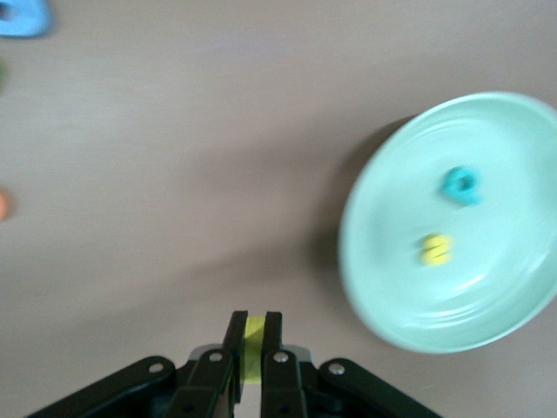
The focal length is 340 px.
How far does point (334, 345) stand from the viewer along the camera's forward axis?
0.933 feet

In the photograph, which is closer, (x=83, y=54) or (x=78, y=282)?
(x=83, y=54)

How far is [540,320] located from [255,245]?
0.281 metres

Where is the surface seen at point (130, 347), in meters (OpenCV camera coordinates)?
(-0.116, 0.106, 0.257)

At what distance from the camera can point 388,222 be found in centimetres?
25.5

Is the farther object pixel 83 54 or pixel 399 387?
pixel 399 387

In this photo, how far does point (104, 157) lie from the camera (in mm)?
222

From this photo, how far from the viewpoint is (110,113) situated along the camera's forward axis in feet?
0.709

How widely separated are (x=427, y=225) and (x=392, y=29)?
14.5 centimetres

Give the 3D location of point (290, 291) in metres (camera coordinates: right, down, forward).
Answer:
(0.008, 0.064, 0.266)

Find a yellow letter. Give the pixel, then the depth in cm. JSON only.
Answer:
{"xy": [254, 335], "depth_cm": 13.6}

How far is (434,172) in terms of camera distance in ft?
0.830

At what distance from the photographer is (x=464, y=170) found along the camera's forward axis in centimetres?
25.4

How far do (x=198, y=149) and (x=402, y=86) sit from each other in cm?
15.2

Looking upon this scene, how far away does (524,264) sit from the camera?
280 mm

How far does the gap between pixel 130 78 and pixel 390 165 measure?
0.184 meters

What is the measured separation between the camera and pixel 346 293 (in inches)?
10.79

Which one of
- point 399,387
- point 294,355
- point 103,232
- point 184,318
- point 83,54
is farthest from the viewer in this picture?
point 399,387
